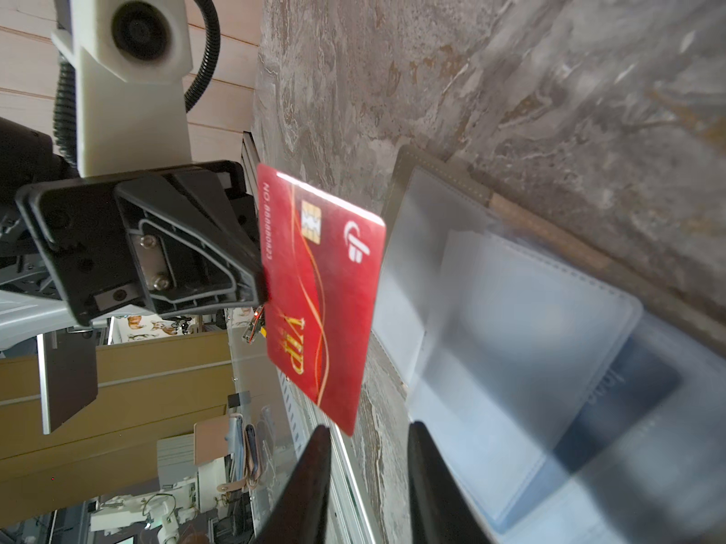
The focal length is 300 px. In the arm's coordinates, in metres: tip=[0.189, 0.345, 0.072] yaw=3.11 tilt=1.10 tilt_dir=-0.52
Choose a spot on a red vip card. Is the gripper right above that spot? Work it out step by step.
Red vip card: at (322, 293)
Spot straight below the gripper: (466, 403)
Offset right in the picture ≈ -0.012 m
Offset up in the picture ≈ 0.043 m
Picture right, in the arm's axes = (cos(yaw), sin(yaw)) = (cos(3.11), sin(3.11)) = (-1.000, 0.032)
Picture up, in the arm's axes = (-sin(yaw), cos(yaw)) = (-0.032, -1.000)
Move = offset right × picture right + offset up × picture up = -0.012 × (-1.000, 0.032) + 0.043 × (-0.032, -1.000) = (0.011, -0.043) m
Target = tip + move = (0.189, 0.345) + (0.011, -0.043) = (0.200, 0.302) m
Distance to move = √(0.011² + (-0.043)²) = 0.044 m
Lined up (within 0.02 m)? 0.044 ≥ 0.02, so no
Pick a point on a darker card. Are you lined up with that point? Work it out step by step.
Darker card: at (620, 400)
Spot straight below the gripper: (466, 403)
Offset right in the picture ≈ 0.048 m
Offset up in the picture ≈ 0.020 m
Picture right, in the arm's axes = (cos(yaw), sin(yaw)) = (cos(3.11), sin(3.11)) = (-1.000, 0.032)
Picture up, in the arm's axes = (-sin(yaw), cos(yaw)) = (-0.032, -1.000)
Move = offset right × picture right + offset up × picture up = 0.048 × (-1.000, 0.032) + 0.020 × (-0.032, -1.000) = (-0.049, -0.018) m
Target = tip + move = (0.189, 0.345) + (-0.049, -0.018) = (0.140, 0.327) m
Distance to move = √((-0.049)² + (-0.018)²) = 0.052 m
Lined up (within 0.02 m)? 0.052 ≥ 0.02, so no
